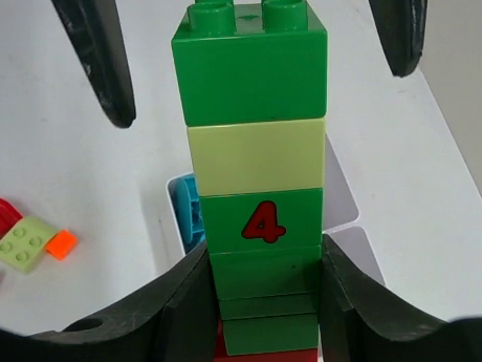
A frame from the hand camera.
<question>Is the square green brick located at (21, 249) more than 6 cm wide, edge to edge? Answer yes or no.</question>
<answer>no</answer>
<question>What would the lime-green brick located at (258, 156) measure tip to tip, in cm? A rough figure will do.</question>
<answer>3 cm</answer>
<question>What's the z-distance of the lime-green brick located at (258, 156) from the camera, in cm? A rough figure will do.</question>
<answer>10 cm</answer>
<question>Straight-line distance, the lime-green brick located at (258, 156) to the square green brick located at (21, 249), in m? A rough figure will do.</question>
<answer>0.35 m</answer>
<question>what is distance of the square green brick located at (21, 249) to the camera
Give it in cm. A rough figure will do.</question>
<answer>36 cm</answer>
